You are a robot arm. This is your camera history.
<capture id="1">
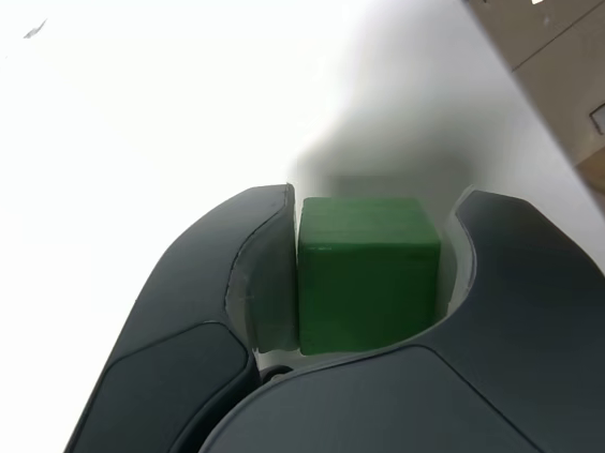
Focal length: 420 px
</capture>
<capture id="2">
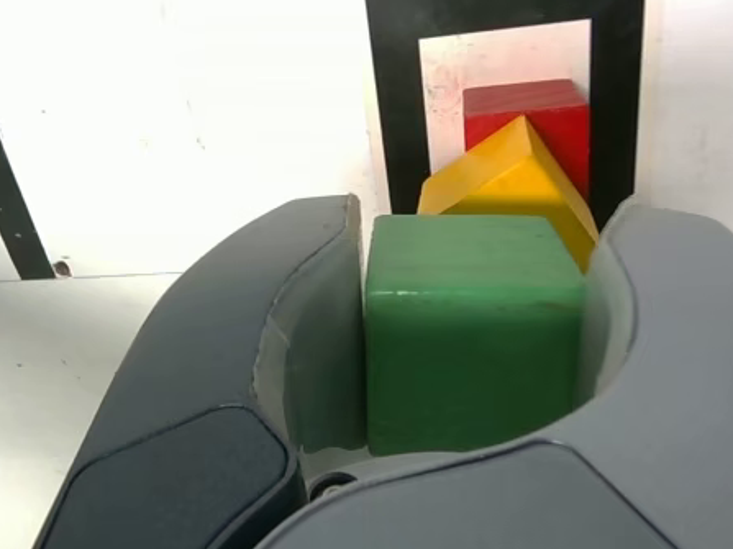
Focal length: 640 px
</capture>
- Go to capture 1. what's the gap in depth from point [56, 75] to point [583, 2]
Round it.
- Around 0.65 metres deeper.
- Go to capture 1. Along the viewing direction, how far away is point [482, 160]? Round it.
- It's about 0.19 metres away.
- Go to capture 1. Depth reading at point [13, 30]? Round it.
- It's roughly 0.17 metres from the lens.
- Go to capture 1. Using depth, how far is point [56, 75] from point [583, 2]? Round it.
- About 1.00 metres, straight-line.
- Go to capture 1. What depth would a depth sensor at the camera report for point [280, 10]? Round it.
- Close to 0.17 metres.
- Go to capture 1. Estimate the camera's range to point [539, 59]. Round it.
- 0.87 metres from the camera.
